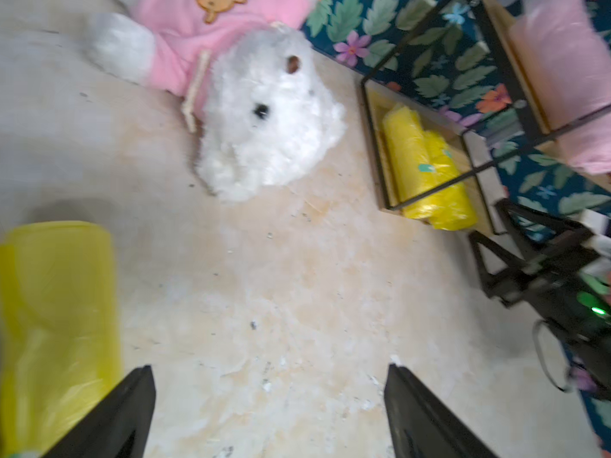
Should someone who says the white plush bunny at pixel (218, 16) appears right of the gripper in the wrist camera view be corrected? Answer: Yes
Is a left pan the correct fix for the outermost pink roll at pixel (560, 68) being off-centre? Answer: No
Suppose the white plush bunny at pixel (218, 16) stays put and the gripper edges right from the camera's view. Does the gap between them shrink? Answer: No
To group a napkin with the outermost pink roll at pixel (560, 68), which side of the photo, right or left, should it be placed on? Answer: Right
